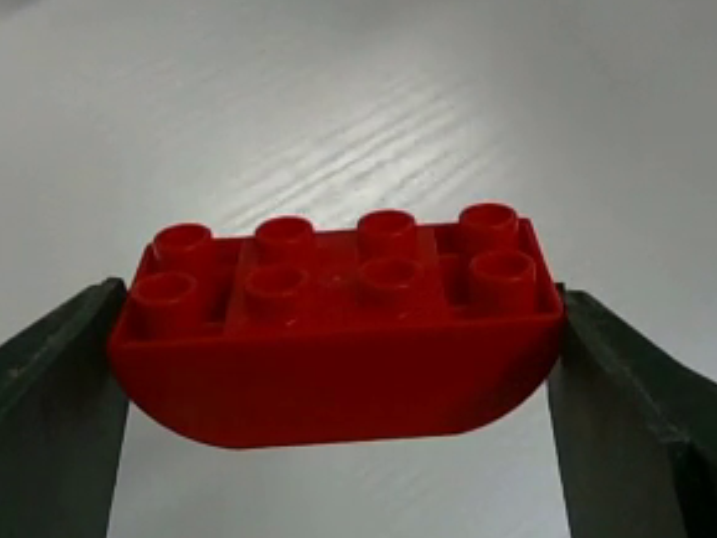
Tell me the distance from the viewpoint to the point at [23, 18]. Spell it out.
Twenty-nine centimetres
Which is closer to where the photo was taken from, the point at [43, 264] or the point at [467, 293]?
The point at [467, 293]
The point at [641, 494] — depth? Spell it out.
Ten centimetres
